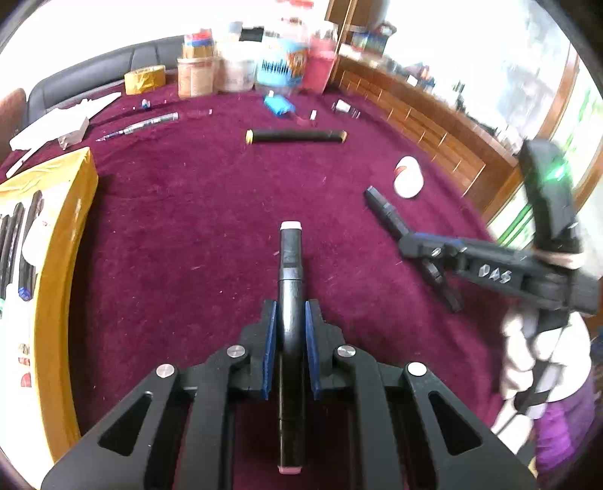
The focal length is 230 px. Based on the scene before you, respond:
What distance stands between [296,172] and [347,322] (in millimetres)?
167

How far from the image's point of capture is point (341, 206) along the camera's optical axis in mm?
225

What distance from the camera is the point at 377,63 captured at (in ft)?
2.824

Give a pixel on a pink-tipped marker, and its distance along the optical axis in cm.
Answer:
[290,271], 13.0 cm

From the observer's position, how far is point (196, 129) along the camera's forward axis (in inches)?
10.67

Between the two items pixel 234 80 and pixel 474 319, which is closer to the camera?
pixel 474 319

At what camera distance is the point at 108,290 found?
0.419 ft

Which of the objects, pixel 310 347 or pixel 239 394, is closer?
pixel 239 394

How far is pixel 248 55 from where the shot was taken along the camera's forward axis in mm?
332

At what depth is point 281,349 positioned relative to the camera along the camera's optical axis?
4.31 inches

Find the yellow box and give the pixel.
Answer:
[57, 264]

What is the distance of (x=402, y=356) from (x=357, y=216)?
13.7 centimetres

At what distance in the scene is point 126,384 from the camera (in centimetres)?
9.6

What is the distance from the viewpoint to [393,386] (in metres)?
0.063

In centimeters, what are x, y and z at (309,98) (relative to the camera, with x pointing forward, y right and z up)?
(41.3, 4.2, 31.2)

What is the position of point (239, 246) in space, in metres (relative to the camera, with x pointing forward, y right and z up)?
(0.174, -0.039, 0.001)

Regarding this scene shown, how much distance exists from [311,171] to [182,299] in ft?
0.626

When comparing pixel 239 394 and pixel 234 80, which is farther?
pixel 234 80

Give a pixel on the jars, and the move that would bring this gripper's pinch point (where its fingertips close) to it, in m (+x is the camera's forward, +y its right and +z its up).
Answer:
[263,60], offset (0.214, -0.052, 0.402)
